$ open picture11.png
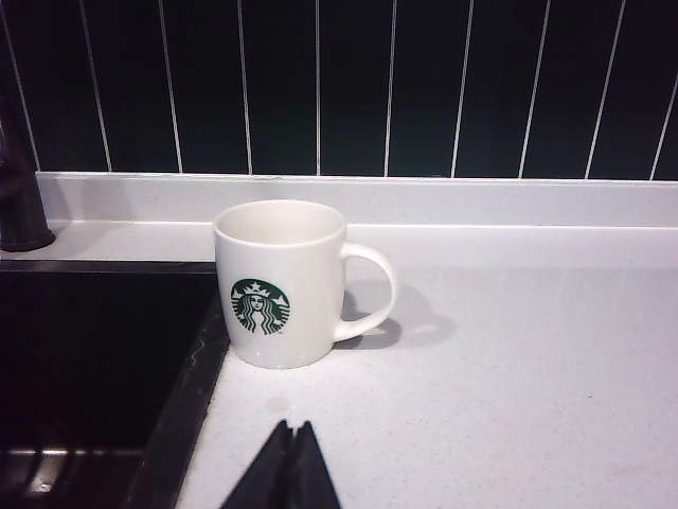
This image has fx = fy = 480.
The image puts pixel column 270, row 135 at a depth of 529 mm.
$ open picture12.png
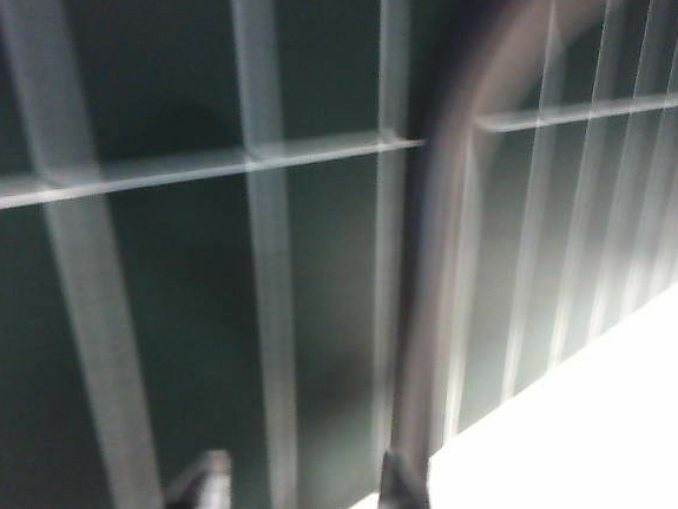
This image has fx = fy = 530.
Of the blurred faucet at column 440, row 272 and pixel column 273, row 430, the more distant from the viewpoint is pixel column 273, row 430.
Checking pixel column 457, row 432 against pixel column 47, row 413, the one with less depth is pixel column 47, row 413.
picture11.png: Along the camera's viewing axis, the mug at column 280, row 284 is 288 mm out.
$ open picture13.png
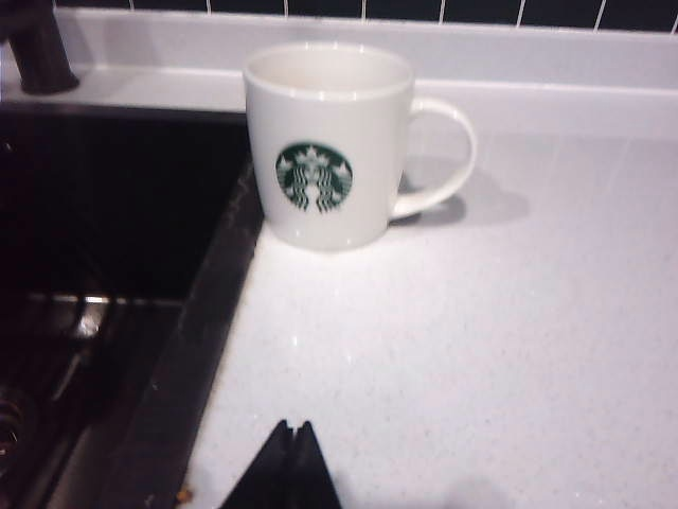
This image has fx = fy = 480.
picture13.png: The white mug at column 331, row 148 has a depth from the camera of 229 mm.
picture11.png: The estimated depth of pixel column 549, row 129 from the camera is 532 mm.
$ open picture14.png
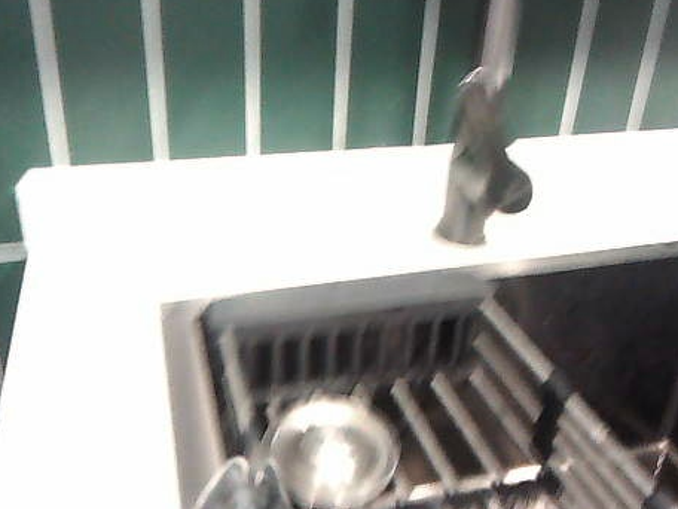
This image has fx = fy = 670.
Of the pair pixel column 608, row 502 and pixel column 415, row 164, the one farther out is pixel column 415, row 164.
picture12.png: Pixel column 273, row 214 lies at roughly 237 mm from the camera.
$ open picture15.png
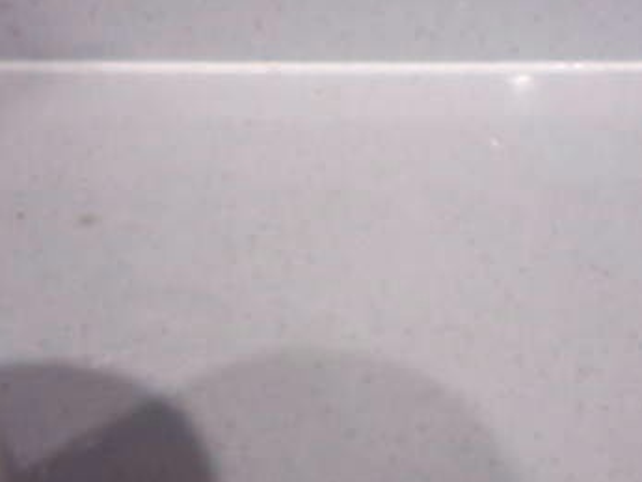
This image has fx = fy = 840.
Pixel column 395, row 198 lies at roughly 248 mm from the camera.
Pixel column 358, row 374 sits 197 mm from the camera.
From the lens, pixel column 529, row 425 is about 184 mm away.
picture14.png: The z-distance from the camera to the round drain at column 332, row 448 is 428 mm.
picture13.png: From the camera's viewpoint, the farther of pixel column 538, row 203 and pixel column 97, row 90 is pixel column 97, row 90.
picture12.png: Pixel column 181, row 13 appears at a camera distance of 184 mm.
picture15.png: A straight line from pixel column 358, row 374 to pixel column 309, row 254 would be 45 mm long.
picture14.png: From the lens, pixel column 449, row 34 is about 577 mm away.
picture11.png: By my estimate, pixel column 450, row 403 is 292 mm from the camera.
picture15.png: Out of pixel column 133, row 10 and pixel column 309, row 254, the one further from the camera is pixel column 133, row 10.
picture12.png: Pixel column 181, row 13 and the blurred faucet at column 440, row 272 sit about 128 mm from each other.
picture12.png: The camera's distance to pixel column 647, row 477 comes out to 457 mm.
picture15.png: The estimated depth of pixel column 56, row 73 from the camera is 304 mm.
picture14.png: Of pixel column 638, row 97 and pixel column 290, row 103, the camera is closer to pixel column 290, row 103.
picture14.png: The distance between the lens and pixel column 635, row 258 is 562 mm.
